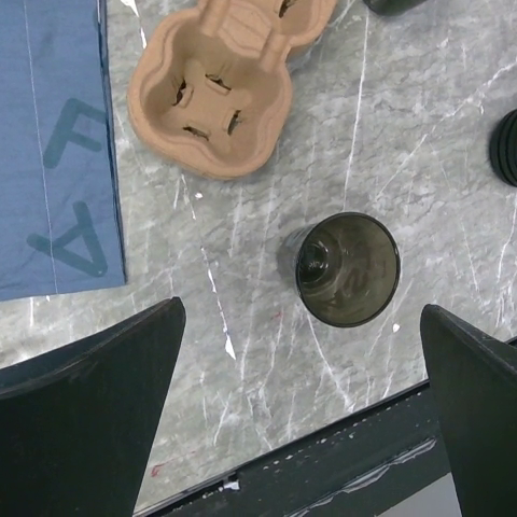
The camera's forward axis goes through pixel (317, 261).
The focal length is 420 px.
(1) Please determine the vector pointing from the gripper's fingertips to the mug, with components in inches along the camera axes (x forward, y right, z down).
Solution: [9.9, 1.4, -0.3]
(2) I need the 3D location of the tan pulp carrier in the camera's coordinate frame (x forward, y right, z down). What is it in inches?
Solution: [13.3, -3.0, -5.5]
